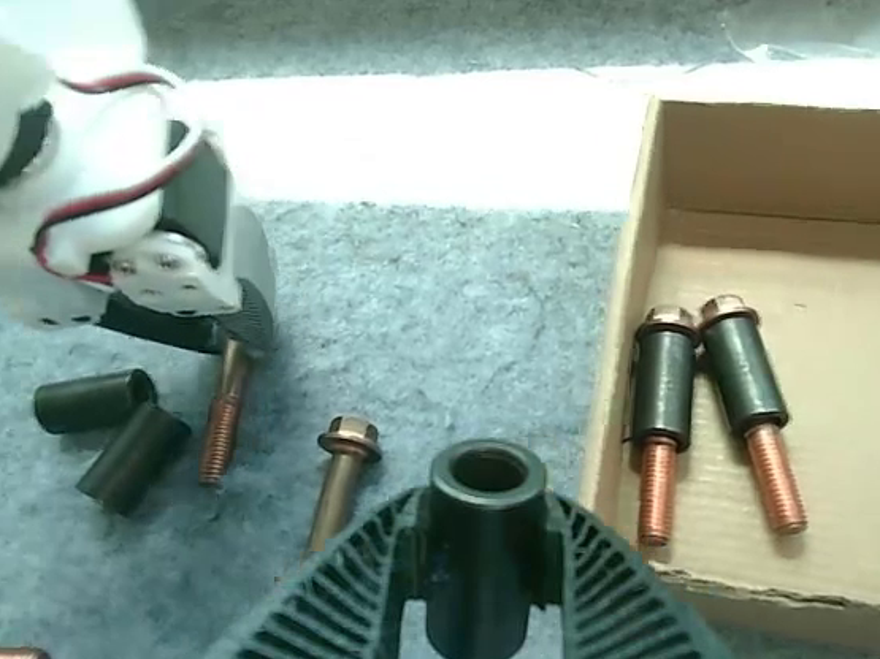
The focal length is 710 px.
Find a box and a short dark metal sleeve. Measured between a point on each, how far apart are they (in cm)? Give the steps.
Box: pixel (857, 224), depth ≈ 26.0 cm
Short dark metal sleeve: pixel (84, 404), depth ≈ 23.8 cm
Offset in the image plane ≈ 27.4 cm
Depth offset = 26.0 - 23.8 = 2.2 cm
Total distance = √(offset in the image plane² + depth offset²) = √(27.4² + 2.2²) = 27.5 cm
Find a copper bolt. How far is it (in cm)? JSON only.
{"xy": [225, 406], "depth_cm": 23.6}
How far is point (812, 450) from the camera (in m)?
0.217
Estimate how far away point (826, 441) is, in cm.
21.8
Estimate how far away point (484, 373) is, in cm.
24.5
